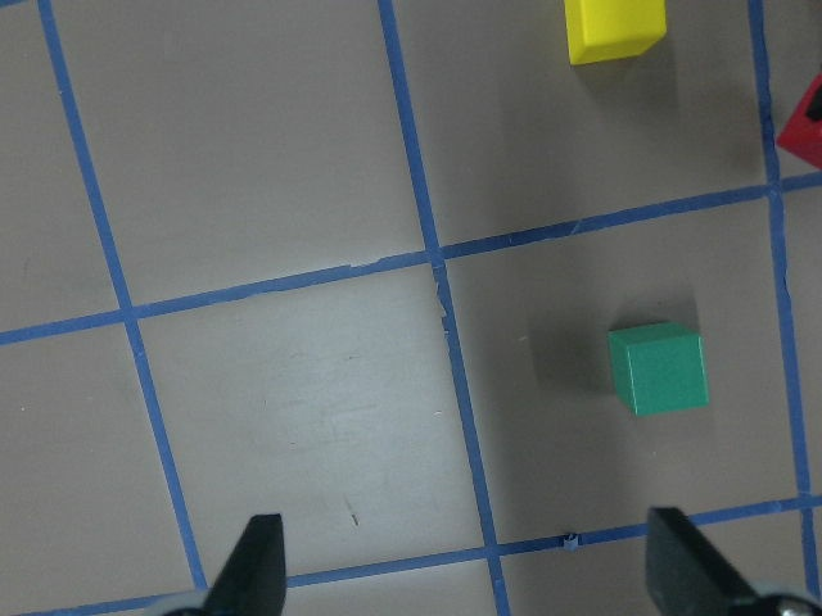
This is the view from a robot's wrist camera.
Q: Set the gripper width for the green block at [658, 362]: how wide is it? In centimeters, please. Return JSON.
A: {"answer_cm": 6.0}
